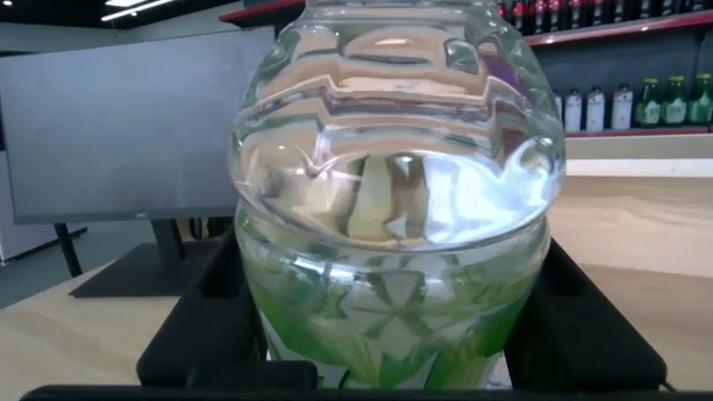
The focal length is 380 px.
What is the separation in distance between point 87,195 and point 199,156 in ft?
0.69

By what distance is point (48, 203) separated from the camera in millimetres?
630

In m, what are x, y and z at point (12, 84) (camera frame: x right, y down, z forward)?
(-0.550, -0.186, 0.598)

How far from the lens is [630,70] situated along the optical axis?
1633 millimetres

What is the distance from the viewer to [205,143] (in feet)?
1.95

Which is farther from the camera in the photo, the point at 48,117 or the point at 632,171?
the point at 48,117

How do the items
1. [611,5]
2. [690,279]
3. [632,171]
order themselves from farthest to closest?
[611,5] > [690,279] > [632,171]

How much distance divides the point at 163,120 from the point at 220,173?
127mm

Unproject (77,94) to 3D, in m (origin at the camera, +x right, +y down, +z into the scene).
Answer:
(-0.445, -0.169, 0.598)

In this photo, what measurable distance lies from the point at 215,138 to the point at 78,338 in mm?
332

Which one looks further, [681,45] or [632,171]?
[681,45]

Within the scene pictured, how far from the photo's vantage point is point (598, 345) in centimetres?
7.0

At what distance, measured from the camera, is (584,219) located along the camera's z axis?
1.710 feet

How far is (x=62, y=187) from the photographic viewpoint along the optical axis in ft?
2.04

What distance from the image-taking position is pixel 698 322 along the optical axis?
16.01 inches

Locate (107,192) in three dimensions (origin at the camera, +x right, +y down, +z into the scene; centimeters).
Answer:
(-41.1, -1.4, 62.2)

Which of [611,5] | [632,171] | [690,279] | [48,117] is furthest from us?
[611,5]

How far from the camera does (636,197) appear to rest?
48.7cm

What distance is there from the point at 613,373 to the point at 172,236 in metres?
0.70

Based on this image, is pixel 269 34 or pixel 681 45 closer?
pixel 269 34

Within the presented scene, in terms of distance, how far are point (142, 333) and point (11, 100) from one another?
0.44m

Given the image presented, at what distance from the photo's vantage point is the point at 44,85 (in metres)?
0.59

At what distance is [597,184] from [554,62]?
150.5 cm
